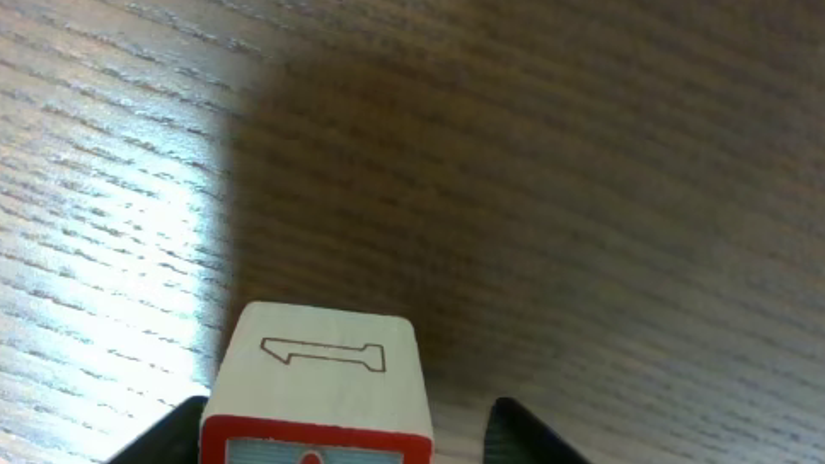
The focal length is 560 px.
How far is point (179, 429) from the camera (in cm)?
7.8
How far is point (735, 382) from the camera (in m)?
0.101
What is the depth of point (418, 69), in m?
0.082
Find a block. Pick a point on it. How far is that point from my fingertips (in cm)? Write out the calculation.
Where the fingertips would meet: pixel (341, 426), depth ~ 9.5 cm
Block: pixel (317, 430), depth ~ 6.8 cm
Ahead = object depth - fingertip depth = 6.8 - 9.5 = -2.7 cm
Right of the fingertips ~ -0.3 cm
Down from the fingertips ~ -0.9 cm
Straight-line distance = sqrt(ahead**2 + right**2 + down**2) = sqrt((-2.7)**2 + (-0.3)**2 + (-0.9)**2) = 2.9 cm
